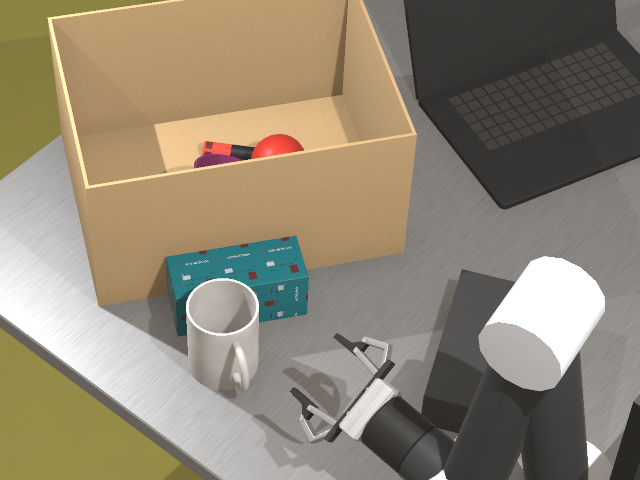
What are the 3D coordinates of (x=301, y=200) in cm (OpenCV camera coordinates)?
(-2.3, -4.8, 204.2)

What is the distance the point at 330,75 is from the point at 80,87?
1.144 ft

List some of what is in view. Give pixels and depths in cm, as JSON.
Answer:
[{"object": "laptop", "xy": [527, 89], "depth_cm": 236.0}, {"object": "box", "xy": [248, 266], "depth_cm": 204.9}]

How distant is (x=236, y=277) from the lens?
6.684ft

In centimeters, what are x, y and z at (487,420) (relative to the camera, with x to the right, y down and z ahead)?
(16.8, 18.2, 167.9)

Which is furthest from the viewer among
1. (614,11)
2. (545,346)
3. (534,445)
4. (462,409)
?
(614,11)

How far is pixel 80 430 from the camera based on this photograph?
2926 mm

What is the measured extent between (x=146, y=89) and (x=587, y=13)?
65.4 cm

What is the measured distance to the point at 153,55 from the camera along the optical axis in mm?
2206

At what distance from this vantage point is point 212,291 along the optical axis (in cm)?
200.4

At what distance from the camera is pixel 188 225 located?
2.025m

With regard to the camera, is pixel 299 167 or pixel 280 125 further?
pixel 280 125

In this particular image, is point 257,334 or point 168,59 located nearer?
point 257,334

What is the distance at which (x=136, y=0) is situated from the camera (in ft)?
12.003

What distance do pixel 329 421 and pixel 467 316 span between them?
267mm

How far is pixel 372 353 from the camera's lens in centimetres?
206.5

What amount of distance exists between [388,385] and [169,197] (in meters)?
0.356

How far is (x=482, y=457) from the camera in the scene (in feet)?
5.620
